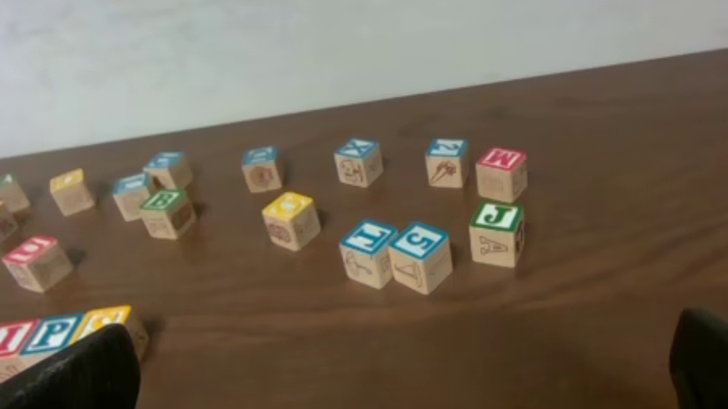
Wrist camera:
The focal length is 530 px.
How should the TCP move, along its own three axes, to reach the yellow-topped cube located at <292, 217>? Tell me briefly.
Shift 7.5 cm left, 11.7 cm down and 26.5 cm forward.
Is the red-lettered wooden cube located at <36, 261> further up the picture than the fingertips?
Yes.
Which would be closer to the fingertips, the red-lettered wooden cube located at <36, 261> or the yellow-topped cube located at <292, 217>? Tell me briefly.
The yellow-topped cube is the closer one.
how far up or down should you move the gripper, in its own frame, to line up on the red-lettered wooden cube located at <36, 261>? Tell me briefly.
Move the gripper 15.1 cm down.
